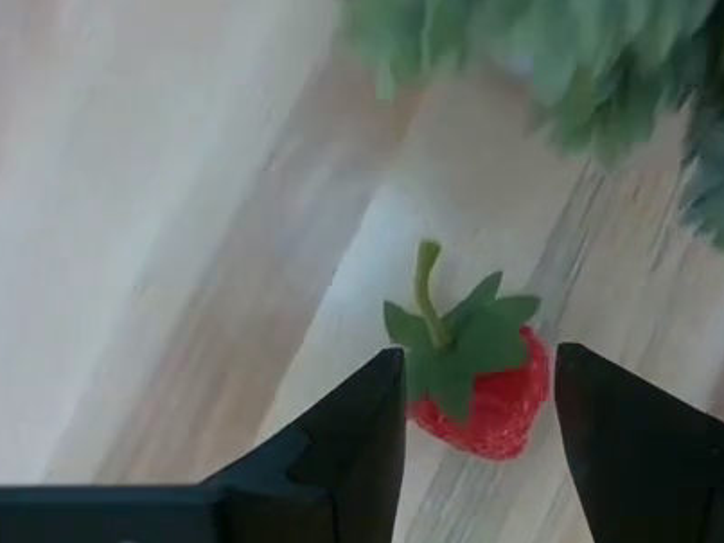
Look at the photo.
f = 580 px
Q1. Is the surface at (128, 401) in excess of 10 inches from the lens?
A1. No.

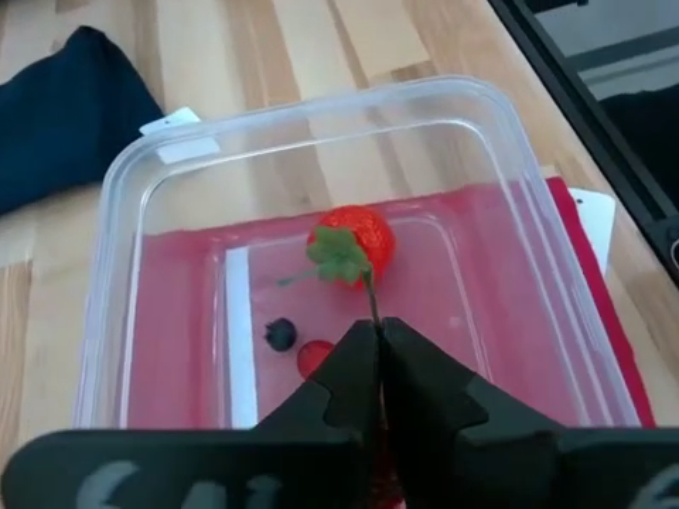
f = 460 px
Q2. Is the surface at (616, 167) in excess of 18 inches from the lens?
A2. No.

